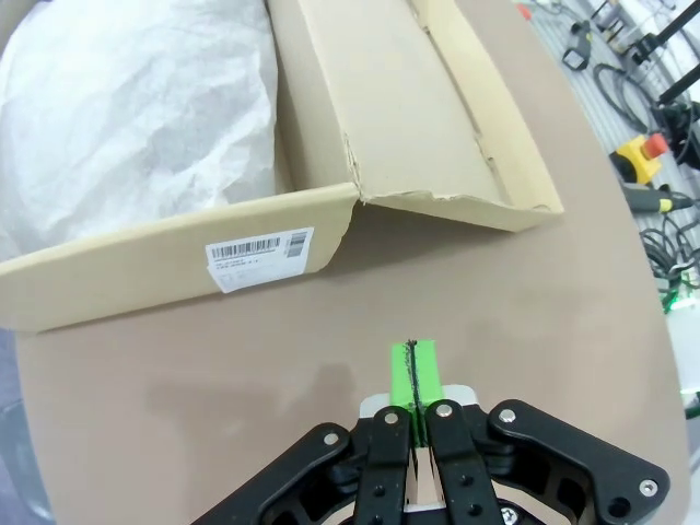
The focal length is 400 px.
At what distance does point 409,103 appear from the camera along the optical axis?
0.772ft

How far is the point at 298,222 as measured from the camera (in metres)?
0.167

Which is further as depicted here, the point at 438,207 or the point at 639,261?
the point at 639,261

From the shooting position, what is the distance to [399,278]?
286 mm

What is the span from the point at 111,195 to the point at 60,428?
162 millimetres

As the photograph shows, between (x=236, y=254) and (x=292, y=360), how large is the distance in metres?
0.100

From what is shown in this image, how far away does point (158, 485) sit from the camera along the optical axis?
8.12 inches

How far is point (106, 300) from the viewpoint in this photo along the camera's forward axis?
7.56 inches

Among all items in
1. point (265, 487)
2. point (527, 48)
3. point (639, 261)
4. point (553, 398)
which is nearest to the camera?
point (265, 487)

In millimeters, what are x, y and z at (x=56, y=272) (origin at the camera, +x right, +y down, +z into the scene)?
(-123, 2, 134)

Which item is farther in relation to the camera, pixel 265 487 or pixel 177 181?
pixel 177 181

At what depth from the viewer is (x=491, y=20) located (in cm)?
42.2

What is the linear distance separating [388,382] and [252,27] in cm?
26.7

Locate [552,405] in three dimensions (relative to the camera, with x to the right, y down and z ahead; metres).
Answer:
(0.167, 0.113, 0.287)

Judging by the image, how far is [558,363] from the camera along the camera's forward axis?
0.981ft

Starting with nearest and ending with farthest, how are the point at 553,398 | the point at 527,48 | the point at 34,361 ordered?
the point at 34,361
the point at 553,398
the point at 527,48

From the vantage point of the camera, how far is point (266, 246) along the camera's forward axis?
0.179 meters

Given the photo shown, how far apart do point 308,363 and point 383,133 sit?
151 millimetres

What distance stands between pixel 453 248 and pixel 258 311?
155 millimetres

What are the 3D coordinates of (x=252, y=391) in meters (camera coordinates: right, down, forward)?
(-0.063, 0.078, 0.240)

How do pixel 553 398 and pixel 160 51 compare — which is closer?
pixel 160 51

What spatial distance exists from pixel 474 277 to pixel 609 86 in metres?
0.758

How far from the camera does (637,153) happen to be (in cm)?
55.6
